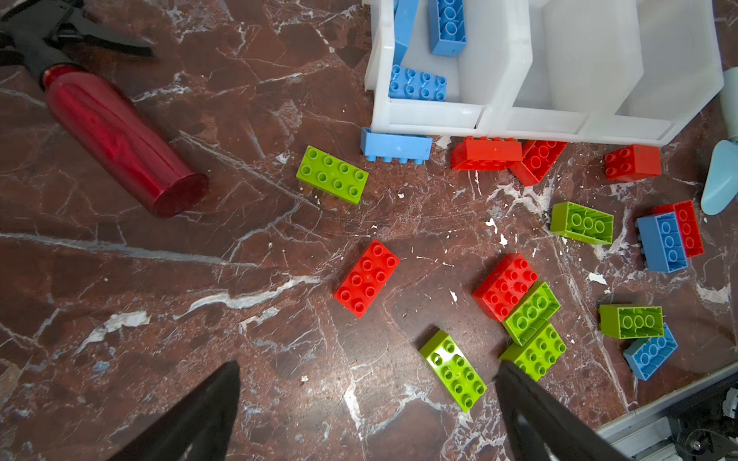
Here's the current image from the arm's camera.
[INFO] the lime green studded plastic brick at (331, 174) max extent: 2.5 inches
[INFO] width of the lime green studded plastic brick at (331, 174): 1.3 inches
[INFO] the red studded plastic brick at (366, 277) - width: 1.3 inches
[INFO] the red studded plastic brick at (366, 277) length estimate: 2.5 inches
[INFO] the red studded plastic brick at (366, 277) → the brown marble tabletop at (160, 279) length: 7.1 inches
